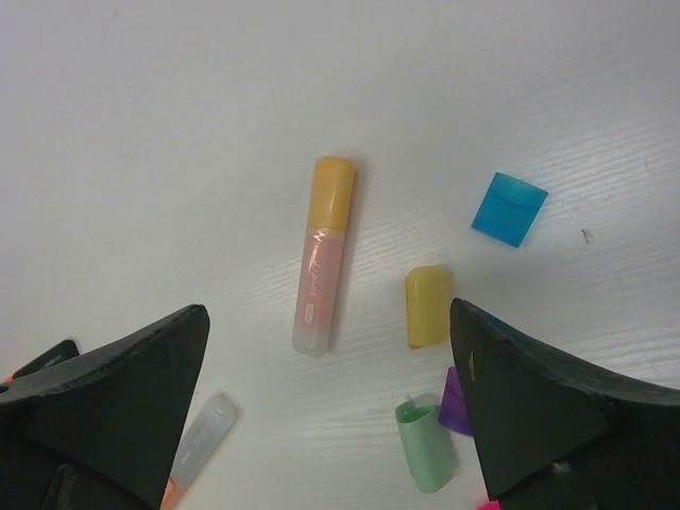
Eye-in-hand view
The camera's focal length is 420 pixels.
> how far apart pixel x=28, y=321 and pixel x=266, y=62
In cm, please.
32.1
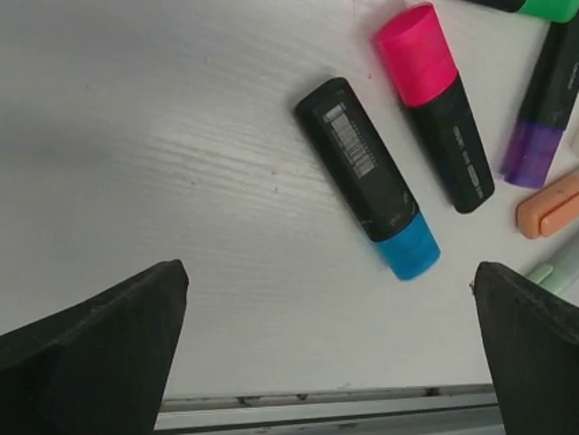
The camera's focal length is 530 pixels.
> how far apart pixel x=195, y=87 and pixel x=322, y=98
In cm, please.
4.5
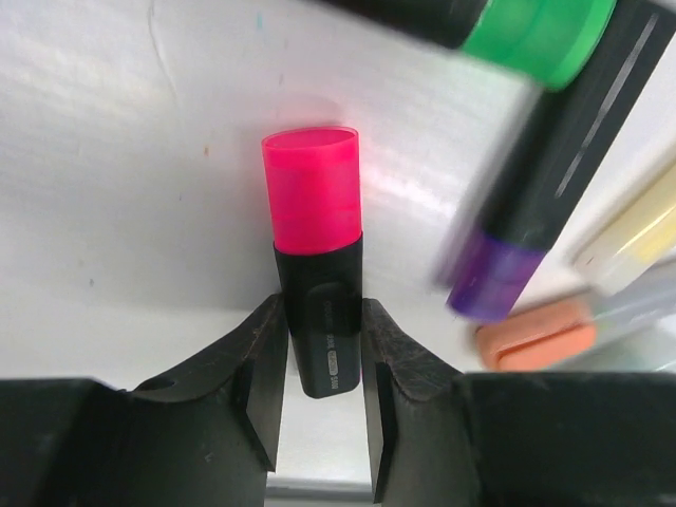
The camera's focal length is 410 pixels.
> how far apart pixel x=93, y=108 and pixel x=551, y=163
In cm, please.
12.6
